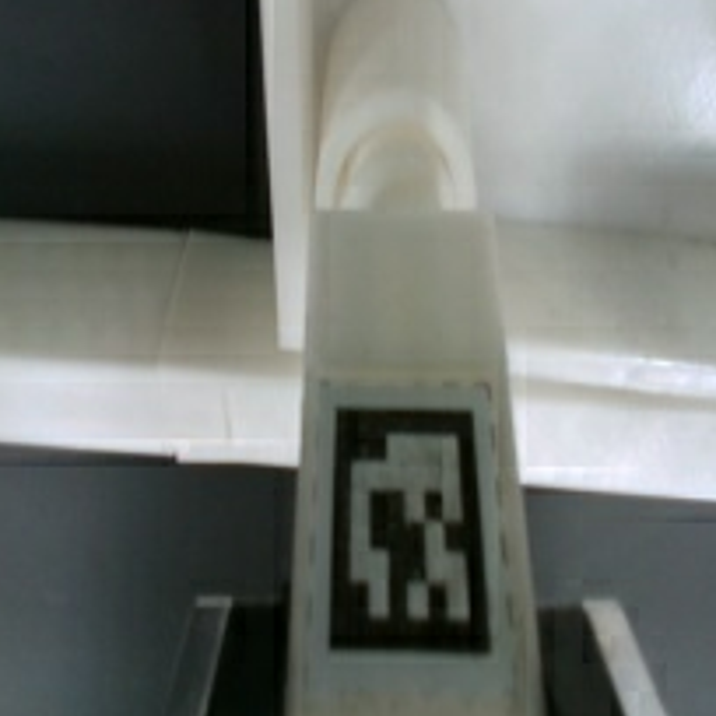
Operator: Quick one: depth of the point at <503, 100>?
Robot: 13.1 centimetres.
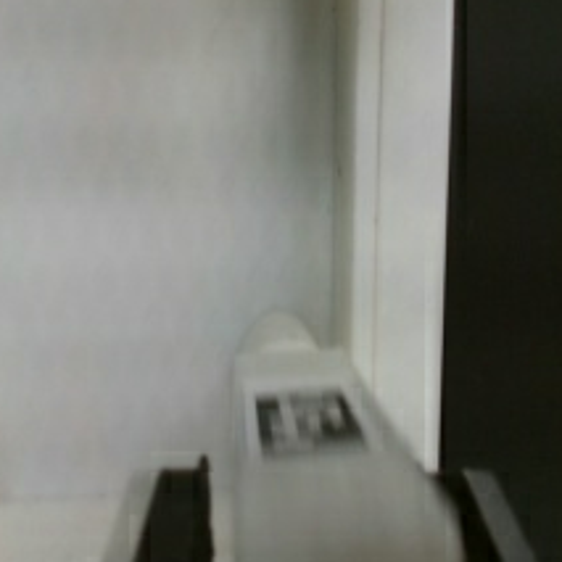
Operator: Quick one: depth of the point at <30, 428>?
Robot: 14.3 centimetres.
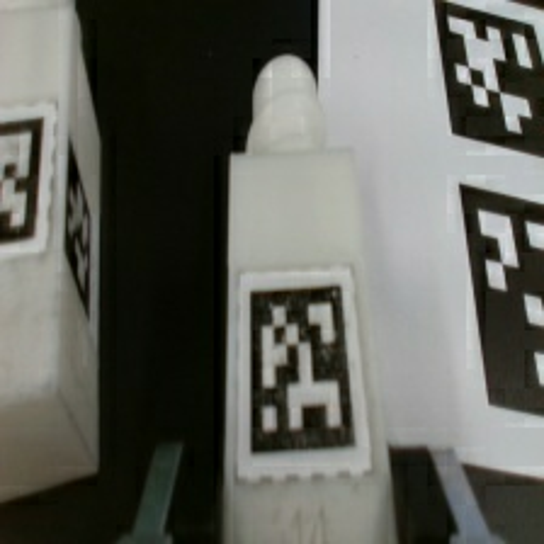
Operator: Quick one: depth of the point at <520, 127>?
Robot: 15.5 centimetres.
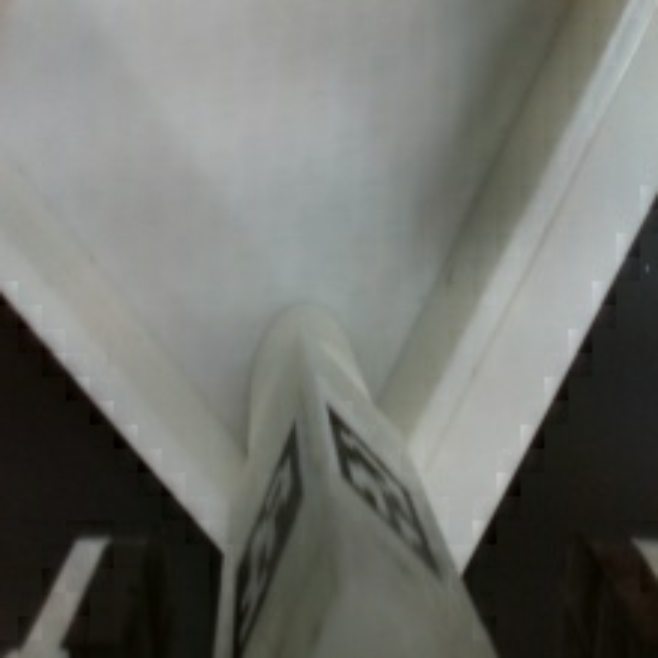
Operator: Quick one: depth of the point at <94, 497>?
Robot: 14.4 centimetres.
